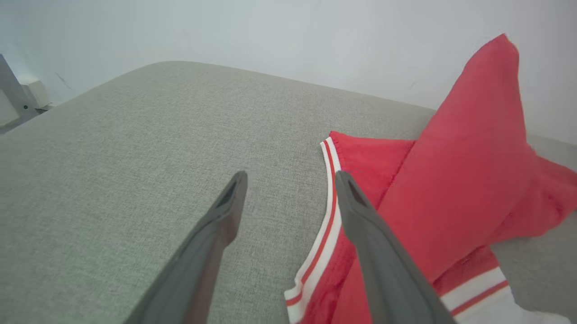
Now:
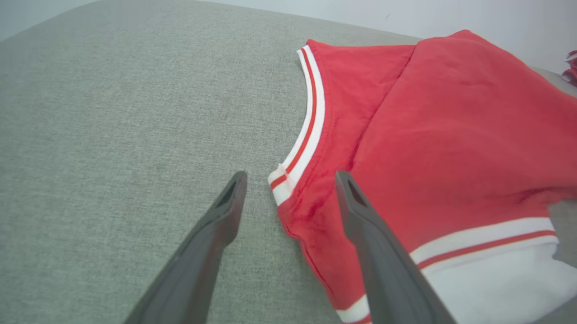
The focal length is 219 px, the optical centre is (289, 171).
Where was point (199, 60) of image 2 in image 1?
[236, 144]
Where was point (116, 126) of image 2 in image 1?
[158, 210]
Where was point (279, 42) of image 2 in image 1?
[308, 125]
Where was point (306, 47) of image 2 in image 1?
[329, 138]
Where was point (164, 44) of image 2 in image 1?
[207, 124]
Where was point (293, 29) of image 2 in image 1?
[321, 109]
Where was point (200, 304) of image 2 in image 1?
on the gripper
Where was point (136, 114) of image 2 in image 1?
[176, 199]
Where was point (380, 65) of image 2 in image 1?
[401, 162]
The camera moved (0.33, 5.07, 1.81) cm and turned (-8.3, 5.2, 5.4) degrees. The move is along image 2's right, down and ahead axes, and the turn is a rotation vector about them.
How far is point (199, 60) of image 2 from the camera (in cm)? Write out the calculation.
Match in image 1: (236, 144)
Lens distortion: small
With the camera's turn undone = (236, 144) rotated by (8.3, -5.2, -5.4) degrees = (209, 116)
Disparity in y = 116 − 60 = 56 px
Pixels from centre = 116 − 171 = -55 px
Depth = (focal length × move down − pixels from centre × move ahead) / disparity = (219 × 5.07 − (-55) × 1.81) / 56 = (1110.33 − (-99.55)) / 56 = 1209.88 / 56 = 21.6 cm
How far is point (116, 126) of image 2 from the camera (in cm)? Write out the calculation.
Match in image 1: (158, 210)
Lens distortion: too large to triangulate
Depth by eye ≈ 15.3 cm
